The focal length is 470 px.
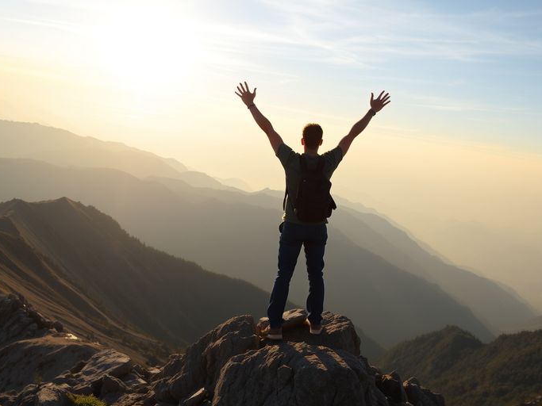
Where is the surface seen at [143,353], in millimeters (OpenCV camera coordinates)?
(-12412, 14603, 45450)

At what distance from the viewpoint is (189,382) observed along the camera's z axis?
10.9 m

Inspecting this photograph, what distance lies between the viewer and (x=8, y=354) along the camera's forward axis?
934 inches

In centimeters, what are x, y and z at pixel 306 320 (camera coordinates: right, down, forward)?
(84, 281, 1137)

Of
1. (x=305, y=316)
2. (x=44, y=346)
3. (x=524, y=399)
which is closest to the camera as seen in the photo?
(x=305, y=316)

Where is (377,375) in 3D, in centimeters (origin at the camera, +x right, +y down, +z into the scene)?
(254, 414, 1152)

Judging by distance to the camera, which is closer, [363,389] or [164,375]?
[363,389]

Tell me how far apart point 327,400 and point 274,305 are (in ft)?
7.71

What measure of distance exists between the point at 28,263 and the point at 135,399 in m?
55.6

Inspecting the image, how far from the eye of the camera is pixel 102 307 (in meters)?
64.8

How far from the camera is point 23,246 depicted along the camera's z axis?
62568mm

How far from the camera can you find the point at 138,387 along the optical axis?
43.0 feet

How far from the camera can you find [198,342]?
39.3 feet

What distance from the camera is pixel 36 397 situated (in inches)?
480

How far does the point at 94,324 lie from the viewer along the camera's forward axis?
157 feet

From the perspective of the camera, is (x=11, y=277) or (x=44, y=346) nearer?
(x=44, y=346)

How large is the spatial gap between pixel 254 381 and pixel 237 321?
10.1 feet

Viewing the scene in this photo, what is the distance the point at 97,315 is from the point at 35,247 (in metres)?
25.2

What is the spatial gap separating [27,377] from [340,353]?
62.2 ft

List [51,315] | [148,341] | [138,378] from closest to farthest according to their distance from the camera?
[138,378] < [51,315] < [148,341]

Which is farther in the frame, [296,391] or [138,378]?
[138,378]

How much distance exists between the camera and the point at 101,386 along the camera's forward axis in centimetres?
1350

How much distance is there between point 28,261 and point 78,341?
41.0 metres
